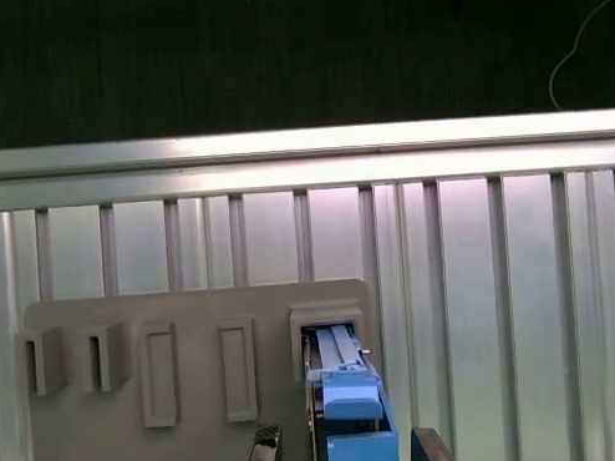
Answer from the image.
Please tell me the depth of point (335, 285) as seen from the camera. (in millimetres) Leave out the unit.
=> 295
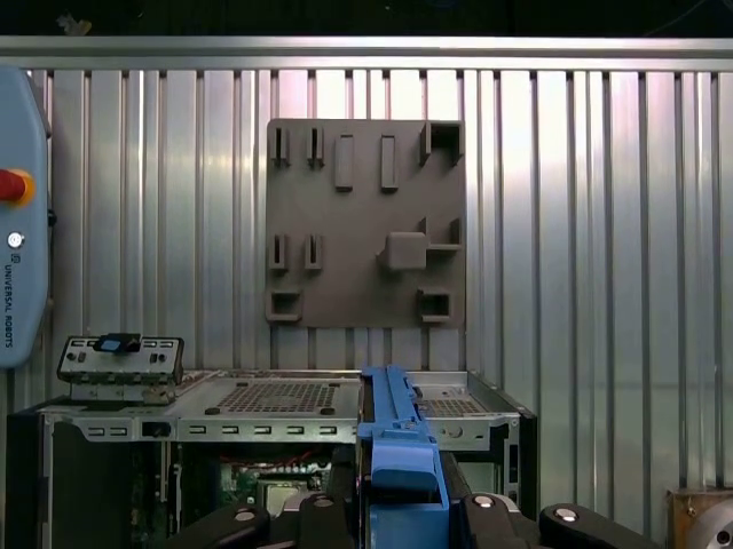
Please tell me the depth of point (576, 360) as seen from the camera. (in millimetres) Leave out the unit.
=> 484
